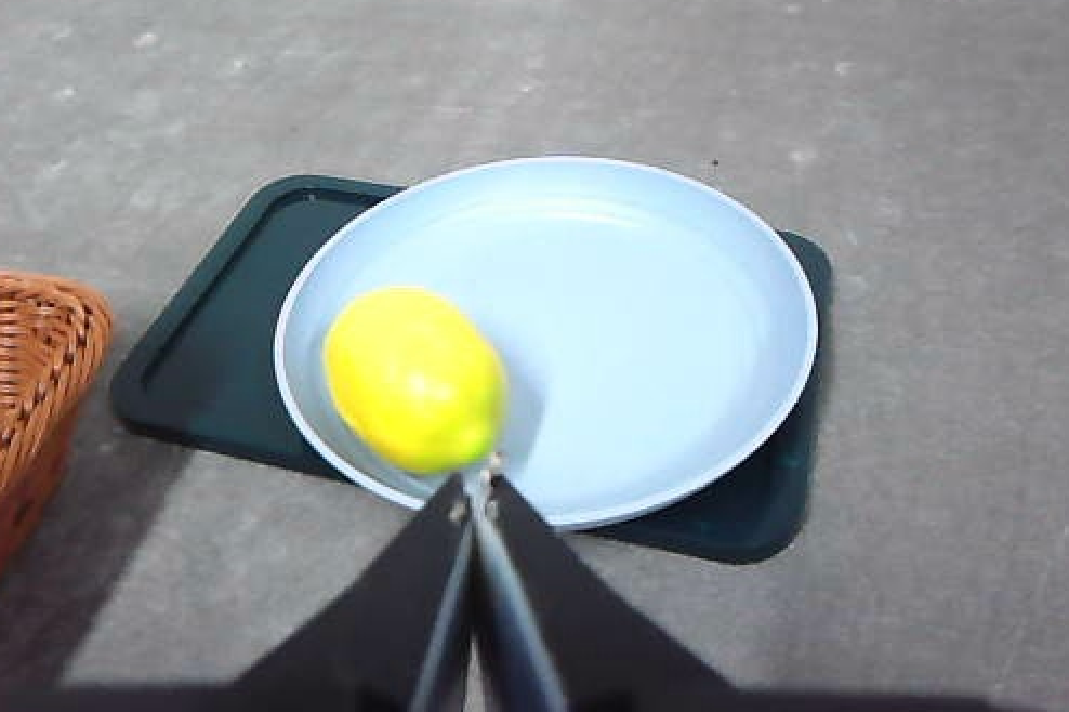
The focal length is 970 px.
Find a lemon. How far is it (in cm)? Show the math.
Position in the image: (412, 379)
Edge pixels: (344, 309), (487, 453)
Size in the image = sqrt((487 - 344)^2 + (453 - 309)^2) = 203 px
True size ≈ 7.0 cm
Depth = focal length * true size / size in the image = 970 * 7.0 / 203 = 33.4 cm
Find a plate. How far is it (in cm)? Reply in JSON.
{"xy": [632, 312], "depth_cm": 38.7}
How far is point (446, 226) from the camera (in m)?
0.423
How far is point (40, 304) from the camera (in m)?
0.352
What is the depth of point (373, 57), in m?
0.589
